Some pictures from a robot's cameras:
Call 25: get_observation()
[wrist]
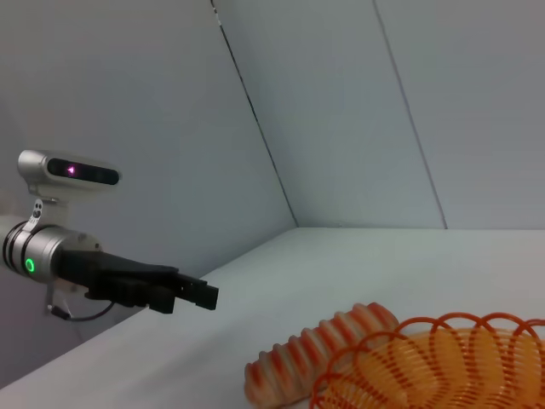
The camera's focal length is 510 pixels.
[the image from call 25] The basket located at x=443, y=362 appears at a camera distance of 0.395 m.
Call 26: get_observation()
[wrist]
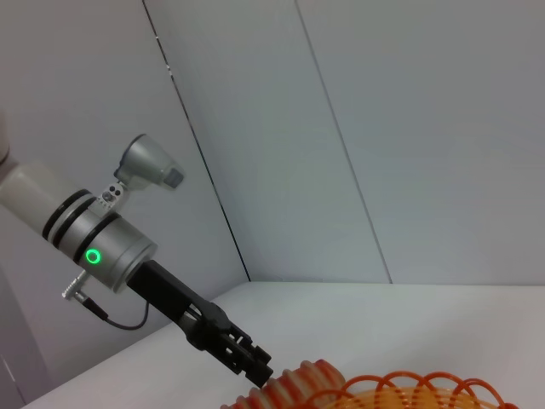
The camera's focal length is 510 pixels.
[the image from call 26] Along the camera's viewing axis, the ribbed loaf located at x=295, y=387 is 0.458 m out.
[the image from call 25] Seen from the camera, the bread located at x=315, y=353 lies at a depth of 0.443 m.
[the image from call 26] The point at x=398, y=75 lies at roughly 0.615 m from the camera.
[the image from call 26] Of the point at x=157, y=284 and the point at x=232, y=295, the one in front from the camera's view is the point at x=157, y=284.
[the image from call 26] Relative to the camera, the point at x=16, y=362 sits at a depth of 1.062 m.
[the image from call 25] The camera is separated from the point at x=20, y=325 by 0.906 m.
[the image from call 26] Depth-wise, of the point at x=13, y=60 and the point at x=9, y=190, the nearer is the point at x=9, y=190.
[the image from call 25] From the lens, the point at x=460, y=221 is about 0.697 m away.
